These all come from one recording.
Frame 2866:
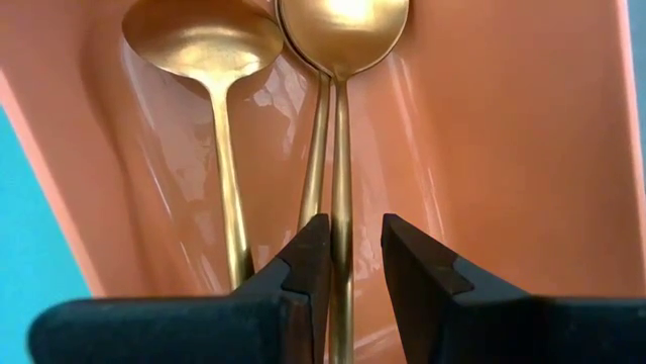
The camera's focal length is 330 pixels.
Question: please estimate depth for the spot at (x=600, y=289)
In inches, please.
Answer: Somewhere near 3.8in.

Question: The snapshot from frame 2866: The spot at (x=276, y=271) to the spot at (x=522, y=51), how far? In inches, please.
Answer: Roughly 3.7in.

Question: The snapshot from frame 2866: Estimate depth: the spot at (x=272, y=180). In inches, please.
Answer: The depth is 5.3in.

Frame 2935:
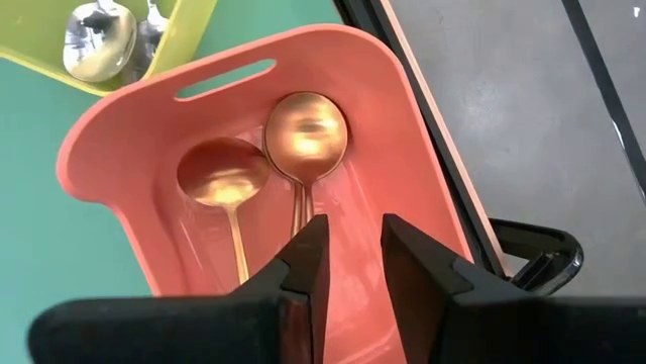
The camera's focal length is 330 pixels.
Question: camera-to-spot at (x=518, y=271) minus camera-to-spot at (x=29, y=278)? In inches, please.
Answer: It's 2.0in farther away.

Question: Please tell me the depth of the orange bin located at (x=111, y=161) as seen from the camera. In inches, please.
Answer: That's 5.5in.

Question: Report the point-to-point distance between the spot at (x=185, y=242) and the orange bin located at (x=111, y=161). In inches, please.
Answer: Just about 2.8in.

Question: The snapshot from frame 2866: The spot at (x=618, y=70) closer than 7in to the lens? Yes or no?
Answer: yes

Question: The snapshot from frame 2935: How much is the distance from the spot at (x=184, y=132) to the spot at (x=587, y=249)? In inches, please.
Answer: That's roughly 62.8in.

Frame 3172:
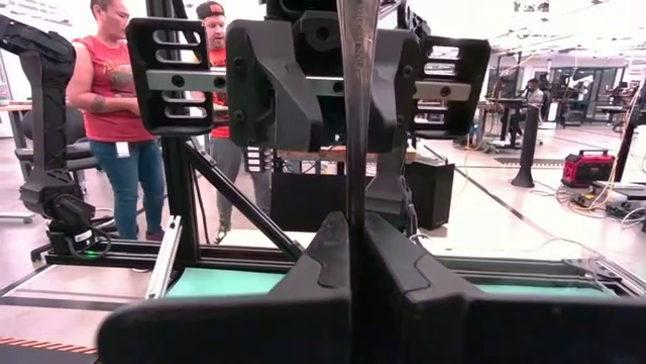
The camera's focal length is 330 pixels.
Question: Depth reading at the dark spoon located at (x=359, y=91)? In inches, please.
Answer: Somewhere near 3.6in.

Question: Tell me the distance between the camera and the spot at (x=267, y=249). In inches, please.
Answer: The depth is 25.2in.

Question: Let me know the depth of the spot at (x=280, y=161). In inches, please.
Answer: The depth is 79.7in.

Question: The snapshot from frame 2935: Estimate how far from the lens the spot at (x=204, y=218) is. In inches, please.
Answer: The camera is 7.8in from the spot at (x=204, y=218).

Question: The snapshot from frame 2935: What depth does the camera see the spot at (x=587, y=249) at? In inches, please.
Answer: The depth is 50.0in.

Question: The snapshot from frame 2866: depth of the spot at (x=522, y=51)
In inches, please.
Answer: Looks like 3.8in.

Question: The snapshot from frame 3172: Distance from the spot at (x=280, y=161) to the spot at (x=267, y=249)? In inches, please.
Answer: Around 55.8in, point to point.

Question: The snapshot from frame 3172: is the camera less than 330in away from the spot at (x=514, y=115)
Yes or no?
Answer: yes

